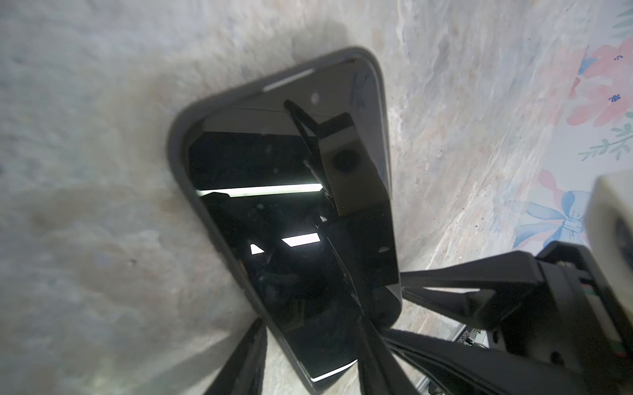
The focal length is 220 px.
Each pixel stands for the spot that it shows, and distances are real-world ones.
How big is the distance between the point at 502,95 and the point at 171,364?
0.29m

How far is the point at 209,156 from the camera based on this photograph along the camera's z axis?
64 millimetres

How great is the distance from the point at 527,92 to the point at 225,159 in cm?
33.8

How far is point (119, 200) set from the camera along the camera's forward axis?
0.06 m

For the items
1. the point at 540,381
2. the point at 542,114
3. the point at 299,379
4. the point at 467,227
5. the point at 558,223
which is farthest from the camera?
the point at 558,223

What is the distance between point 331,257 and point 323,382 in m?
0.07

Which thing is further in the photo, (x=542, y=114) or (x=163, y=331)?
(x=542, y=114)

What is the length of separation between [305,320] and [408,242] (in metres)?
0.10

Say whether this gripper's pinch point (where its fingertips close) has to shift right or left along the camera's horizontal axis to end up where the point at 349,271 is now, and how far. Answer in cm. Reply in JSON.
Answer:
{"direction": "right", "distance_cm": 2.0}

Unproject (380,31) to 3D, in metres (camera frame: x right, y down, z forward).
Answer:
(0.029, -0.067, 0.092)

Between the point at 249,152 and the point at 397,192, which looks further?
the point at 397,192

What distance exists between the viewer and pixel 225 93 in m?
0.06

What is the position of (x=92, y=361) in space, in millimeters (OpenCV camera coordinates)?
(-61, 41, 61)

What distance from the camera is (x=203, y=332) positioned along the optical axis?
0.264ft

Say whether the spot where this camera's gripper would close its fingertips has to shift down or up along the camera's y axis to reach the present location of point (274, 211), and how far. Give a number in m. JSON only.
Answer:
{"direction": "up", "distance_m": 0.048}

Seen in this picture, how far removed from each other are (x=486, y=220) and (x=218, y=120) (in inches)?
13.85

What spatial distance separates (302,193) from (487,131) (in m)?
0.21

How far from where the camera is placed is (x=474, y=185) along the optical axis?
0.22 meters

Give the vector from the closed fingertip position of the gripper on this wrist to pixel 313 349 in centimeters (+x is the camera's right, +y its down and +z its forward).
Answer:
(0.2, 1.9, 1.9)

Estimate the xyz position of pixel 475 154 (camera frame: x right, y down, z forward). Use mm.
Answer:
(149, -41, 200)

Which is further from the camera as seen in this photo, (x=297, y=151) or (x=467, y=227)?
(x=467, y=227)

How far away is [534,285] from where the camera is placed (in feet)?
0.37

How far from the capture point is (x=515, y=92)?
0.22 metres

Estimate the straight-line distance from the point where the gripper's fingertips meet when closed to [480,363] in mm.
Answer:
79

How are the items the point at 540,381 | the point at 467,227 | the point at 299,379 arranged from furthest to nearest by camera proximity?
the point at 467,227
the point at 299,379
the point at 540,381

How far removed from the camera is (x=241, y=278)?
3.22 inches

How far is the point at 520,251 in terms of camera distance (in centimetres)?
12.4
